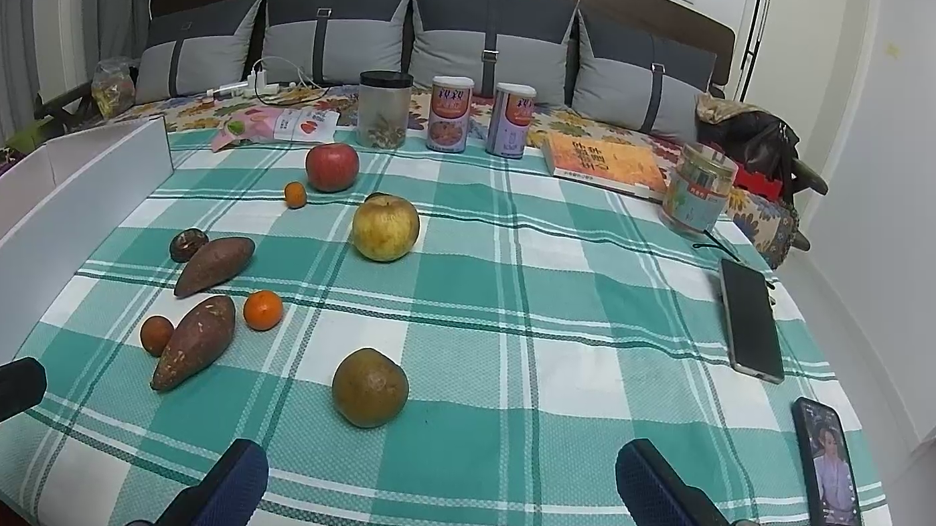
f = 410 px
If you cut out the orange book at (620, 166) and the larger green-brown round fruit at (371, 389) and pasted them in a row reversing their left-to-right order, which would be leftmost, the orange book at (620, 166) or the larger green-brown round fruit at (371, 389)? The orange book.
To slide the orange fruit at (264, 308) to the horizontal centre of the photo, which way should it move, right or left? Right.
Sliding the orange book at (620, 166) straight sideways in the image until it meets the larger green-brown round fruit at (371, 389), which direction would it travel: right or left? Left.
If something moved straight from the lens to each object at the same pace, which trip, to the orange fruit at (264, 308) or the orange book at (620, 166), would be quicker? The orange fruit.
